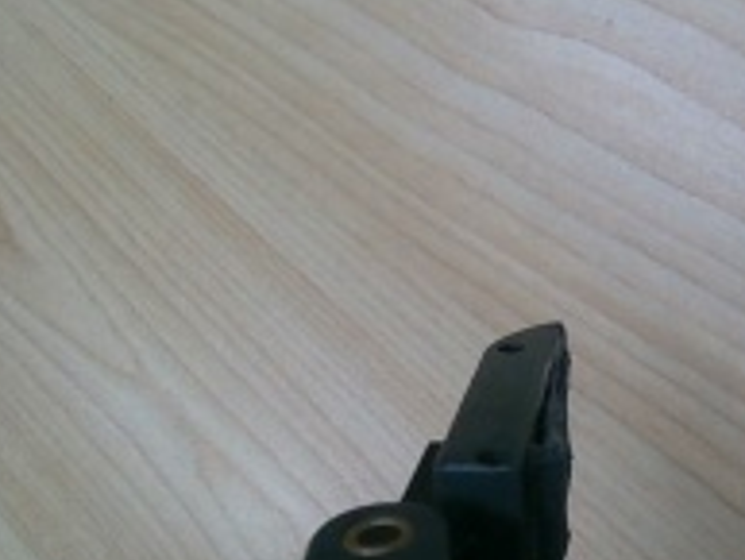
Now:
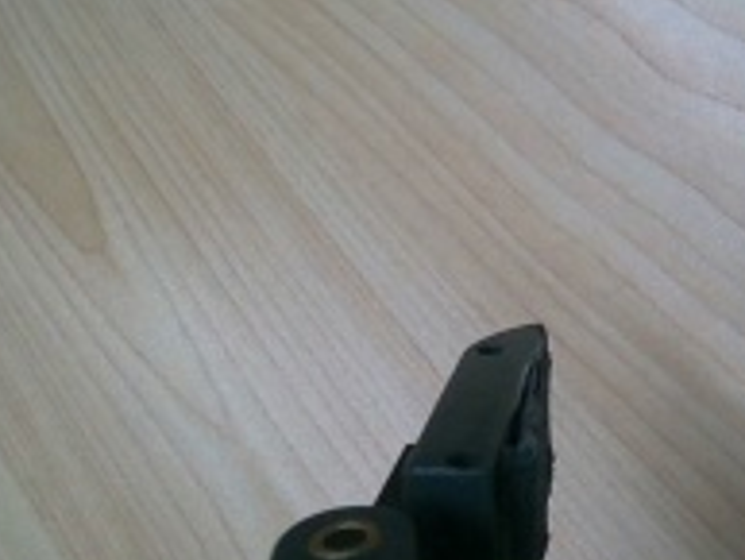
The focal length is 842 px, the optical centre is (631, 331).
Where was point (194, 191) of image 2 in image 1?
[89, 176]
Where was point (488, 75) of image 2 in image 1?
[345, 39]
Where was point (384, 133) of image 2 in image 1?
[257, 102]
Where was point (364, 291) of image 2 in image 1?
[254, 240]
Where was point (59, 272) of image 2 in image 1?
out of view
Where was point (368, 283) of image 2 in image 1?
[257, 233]
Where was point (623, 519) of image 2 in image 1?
hidden
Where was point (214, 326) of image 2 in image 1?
[120, 291]
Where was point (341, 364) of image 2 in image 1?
[240, 306]
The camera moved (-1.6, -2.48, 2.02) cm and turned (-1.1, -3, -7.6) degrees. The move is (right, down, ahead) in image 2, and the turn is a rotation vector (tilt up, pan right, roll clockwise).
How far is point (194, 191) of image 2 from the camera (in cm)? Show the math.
Match in image 1: (89, 176)
Lens distortion: small
Corrected for the turn = (89, 176) rotated by (1.1, 3, 7.6) degrees = (172, 99)
Disparity in y = 99 − 191 = -92 px
Pixels from centre = 99 − 331 = -232 px
Depth = (focal length × move down − pixels from centre × move ahead) / disparity = (842 × (-2.48) − (-232) × 2.02) / (-92) = (-2088.16 − (-468.64)) / (-92) = -1619.52 / (-92) = 17.6 cm
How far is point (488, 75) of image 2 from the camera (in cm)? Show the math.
Match in image 1: (345, 39)
Lens distortion: small
Corrected for the turn = (345, 39) rotated by (1.1, 3, 7.6) degrees = (433, -7)
Disparity in y = -7 − 75 = -82 px
Pixels from centre = -7 − 331 = -338 px
Depth = (focal length × move down − pixels from centre × move ahead) / disparity = (842 × (-2.48) − (-338) × 2.02) / (-82) = (-2088.16 − (-682.76)) / (-82) = -1405.4 / (-82) = 17.1 cm
